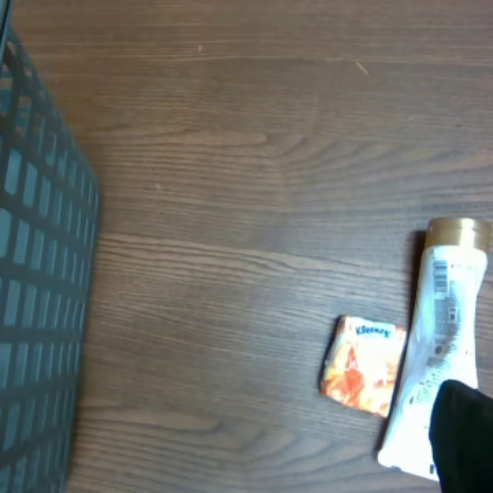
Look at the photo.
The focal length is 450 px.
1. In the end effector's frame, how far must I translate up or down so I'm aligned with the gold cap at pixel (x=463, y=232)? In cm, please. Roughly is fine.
down by 7 cm
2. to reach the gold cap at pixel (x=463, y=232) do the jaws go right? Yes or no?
yes
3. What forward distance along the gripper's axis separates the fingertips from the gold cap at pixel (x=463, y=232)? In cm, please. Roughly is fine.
approximately 26 cm
